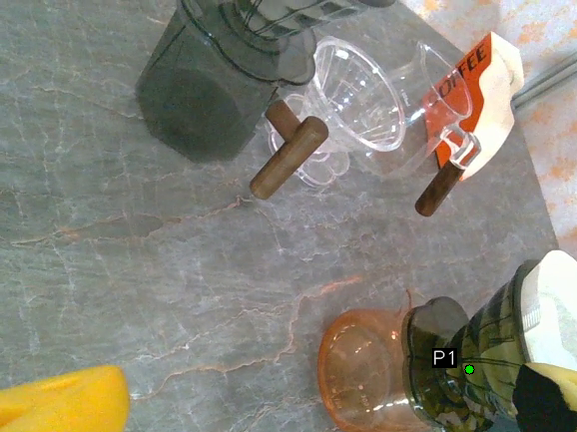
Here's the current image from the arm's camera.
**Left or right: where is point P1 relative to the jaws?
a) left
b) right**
b) right

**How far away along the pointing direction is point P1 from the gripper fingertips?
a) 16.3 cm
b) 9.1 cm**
b) 9.1 cm

